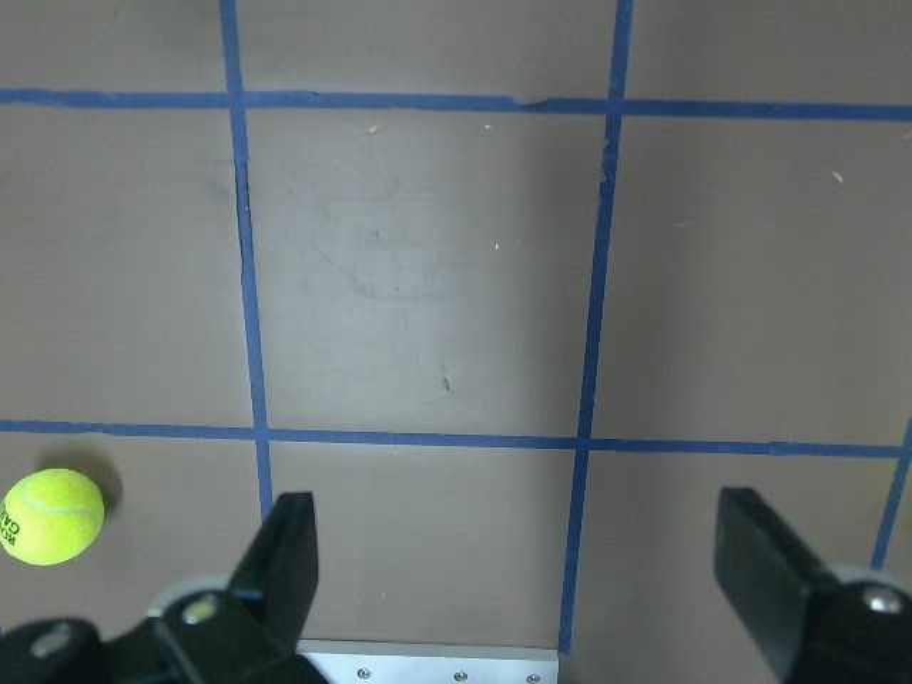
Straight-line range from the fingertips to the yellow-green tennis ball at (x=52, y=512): 43 centimeters.
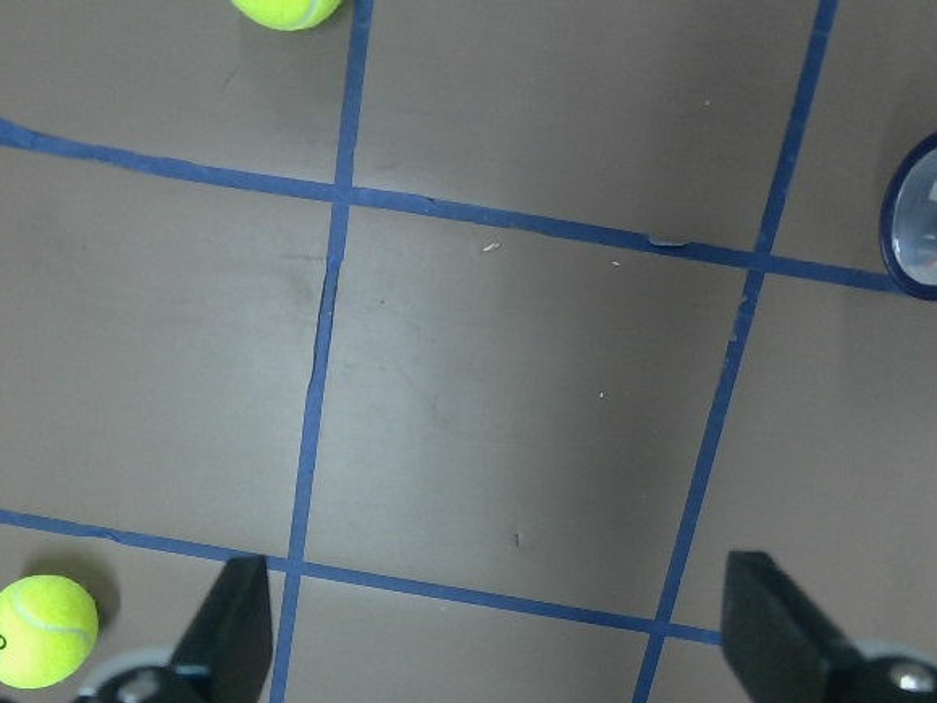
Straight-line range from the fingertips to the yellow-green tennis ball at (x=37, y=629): 39 centimeters.
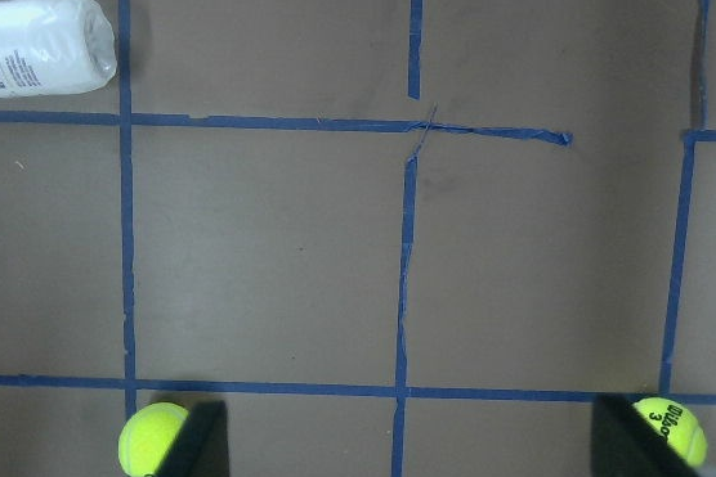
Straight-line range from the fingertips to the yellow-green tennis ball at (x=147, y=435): 41 centimeters.
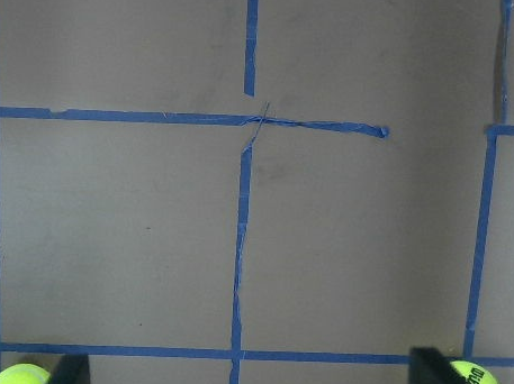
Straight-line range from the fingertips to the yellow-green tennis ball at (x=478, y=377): 44 centimeters.
